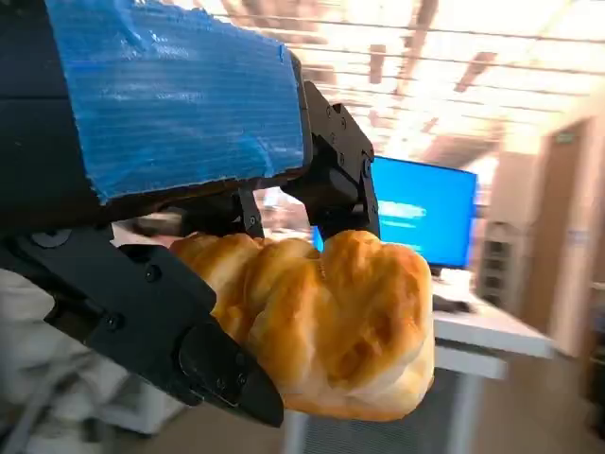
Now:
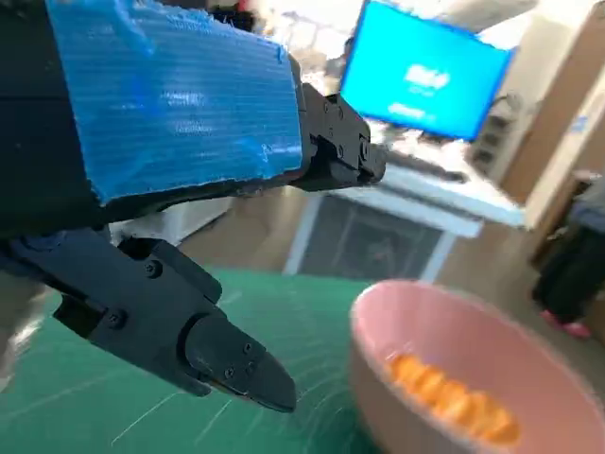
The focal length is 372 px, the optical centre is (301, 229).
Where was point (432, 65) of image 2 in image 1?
[406, 199]
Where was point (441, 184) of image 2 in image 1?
[446, 317]
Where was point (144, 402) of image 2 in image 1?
out of view
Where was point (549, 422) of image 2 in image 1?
out of view
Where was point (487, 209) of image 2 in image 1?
[503, 341]
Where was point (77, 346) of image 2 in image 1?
out of view
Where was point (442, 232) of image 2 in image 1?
[460, 375]
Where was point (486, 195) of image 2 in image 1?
[498, 324]
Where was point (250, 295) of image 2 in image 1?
out of view
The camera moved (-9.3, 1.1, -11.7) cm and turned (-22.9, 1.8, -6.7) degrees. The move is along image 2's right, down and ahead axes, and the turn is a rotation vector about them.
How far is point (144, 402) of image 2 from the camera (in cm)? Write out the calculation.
In image 1: out of view, so can't triangulate
Depth by eye ~ 27.4 cm
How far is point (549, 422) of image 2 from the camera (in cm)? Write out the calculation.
In image 1: out of view, so can't triangulate
Depth by eye ~ 28.8 cm
